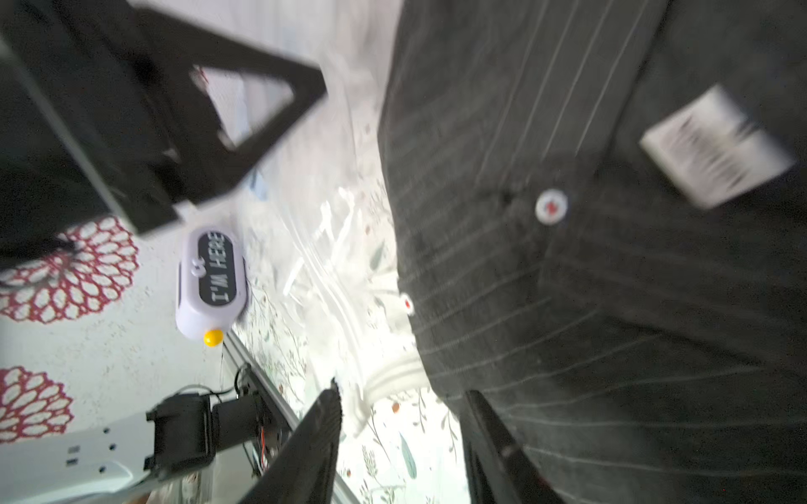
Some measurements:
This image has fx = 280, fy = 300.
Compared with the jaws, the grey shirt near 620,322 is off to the right.
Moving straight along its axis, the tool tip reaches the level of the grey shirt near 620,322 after 1.8cm.
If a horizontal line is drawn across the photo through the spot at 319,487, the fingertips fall above it.
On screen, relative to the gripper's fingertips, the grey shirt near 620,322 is higher.
